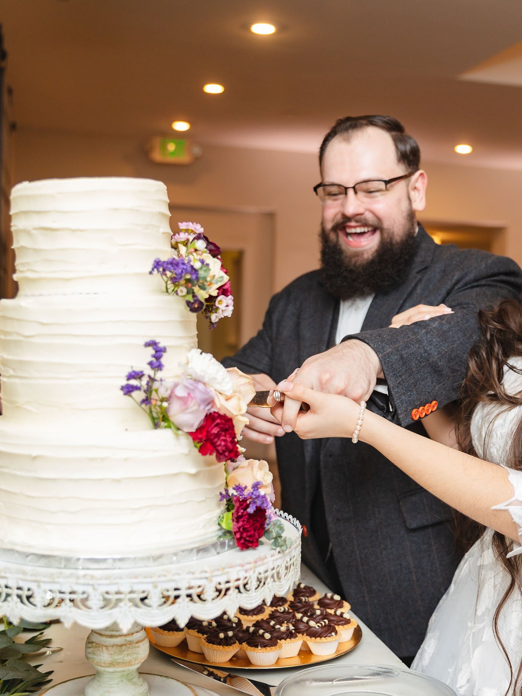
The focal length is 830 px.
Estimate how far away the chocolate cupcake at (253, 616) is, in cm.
171.1
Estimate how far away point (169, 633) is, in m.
1.616
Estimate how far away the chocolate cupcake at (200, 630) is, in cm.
159.4
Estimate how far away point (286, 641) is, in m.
1.585
